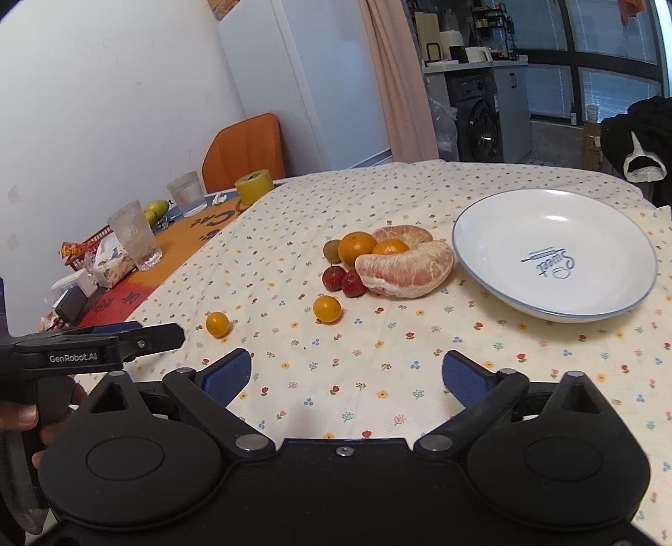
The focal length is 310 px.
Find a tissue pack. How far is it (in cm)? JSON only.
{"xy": [110, 263], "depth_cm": 50.5}
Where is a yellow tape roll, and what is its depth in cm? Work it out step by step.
Location: (253, 186)
Edge pixels: (237, 195), (272, 179)
Apparent span = sqrt((272 - 237)**2 + (195 - 179)**2) = 38 px
Real span ~ 8.1 cm
Depth = focal length * real span / apparent span = 310 * 8.1 / 38 = 66.1 cm
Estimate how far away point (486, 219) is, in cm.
30.3
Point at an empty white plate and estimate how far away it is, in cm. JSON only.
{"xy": [555, 256], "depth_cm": 25.9}
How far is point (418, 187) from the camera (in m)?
0.474
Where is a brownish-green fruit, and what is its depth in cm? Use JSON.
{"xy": [331, 248], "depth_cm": 34.7}
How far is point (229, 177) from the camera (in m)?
1.274
